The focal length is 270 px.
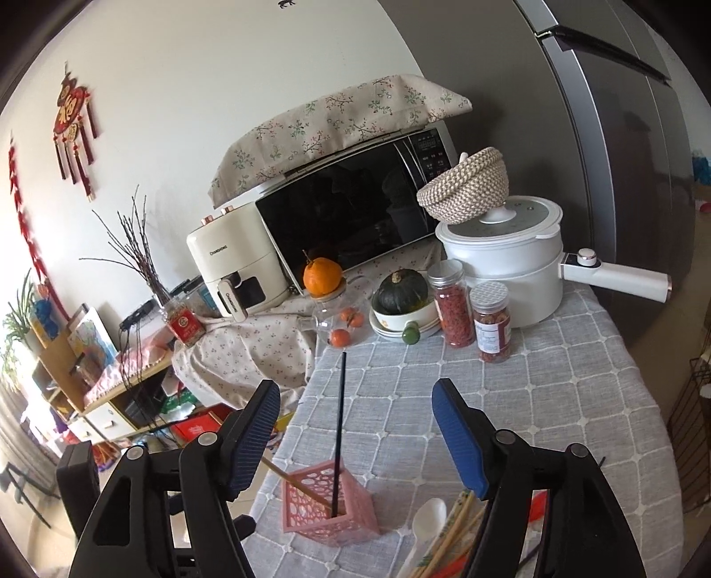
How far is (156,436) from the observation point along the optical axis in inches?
35.92

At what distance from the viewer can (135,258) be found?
0.75 metres

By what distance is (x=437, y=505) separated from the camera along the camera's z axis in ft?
0.81

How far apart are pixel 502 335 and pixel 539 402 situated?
0.12m

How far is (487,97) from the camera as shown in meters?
0.46

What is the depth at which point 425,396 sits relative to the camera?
1.330 feet

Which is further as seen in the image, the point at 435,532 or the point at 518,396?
the point at 518,396

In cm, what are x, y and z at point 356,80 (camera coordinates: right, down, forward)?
(-0.4, -76.9, 66.4)

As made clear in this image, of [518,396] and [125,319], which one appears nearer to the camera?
[518,396]

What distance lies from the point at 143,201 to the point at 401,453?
3.717 feet

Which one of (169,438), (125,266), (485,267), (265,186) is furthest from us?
(169,438)

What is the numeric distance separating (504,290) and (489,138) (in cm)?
50.6

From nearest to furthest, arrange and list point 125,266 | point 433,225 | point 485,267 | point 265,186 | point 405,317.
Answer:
1. point 485,267
2. point 405,317
3. point 265,186
4. point 433,225
5. point 125,266

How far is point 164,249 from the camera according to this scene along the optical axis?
2.740 ft

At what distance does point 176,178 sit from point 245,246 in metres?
0.48

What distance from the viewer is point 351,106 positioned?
1.463 feet

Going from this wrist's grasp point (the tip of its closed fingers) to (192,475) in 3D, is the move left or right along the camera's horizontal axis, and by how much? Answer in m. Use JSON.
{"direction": "left", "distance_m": 0.047}

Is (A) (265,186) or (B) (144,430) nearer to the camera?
(A) (265,186)

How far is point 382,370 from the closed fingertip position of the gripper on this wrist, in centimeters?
37.2

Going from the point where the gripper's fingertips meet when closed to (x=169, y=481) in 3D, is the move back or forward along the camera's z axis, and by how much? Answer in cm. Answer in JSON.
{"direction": "back", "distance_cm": 7.4}

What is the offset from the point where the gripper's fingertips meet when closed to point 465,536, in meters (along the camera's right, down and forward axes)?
(0.116, 0.206, 0.077)

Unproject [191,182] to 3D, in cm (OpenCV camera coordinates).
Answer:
(-58.0, -45.6, 74.8)

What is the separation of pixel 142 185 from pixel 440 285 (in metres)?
1.07

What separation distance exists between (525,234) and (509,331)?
0.482 ft

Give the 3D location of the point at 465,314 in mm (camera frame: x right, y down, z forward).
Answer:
(177, 3, 424)

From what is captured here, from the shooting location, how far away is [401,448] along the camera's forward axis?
1.133 ft

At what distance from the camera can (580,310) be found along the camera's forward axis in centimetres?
37.4
